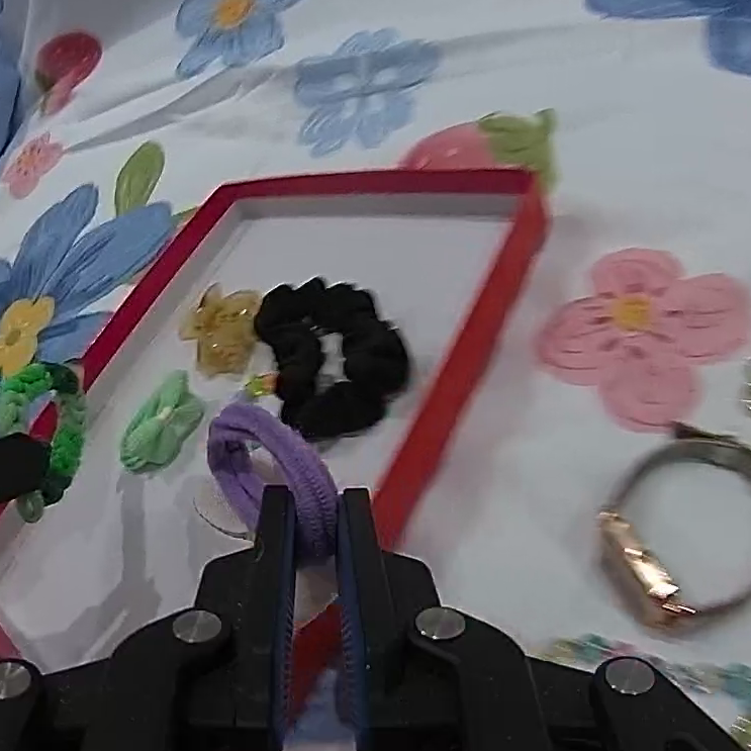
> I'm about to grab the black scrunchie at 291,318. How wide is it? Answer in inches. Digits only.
2.0
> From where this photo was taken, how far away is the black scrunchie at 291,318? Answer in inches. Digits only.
11.0
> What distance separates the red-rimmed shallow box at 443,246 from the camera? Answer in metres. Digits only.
0.287
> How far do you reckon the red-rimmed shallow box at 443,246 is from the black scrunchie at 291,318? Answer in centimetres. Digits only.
8.0
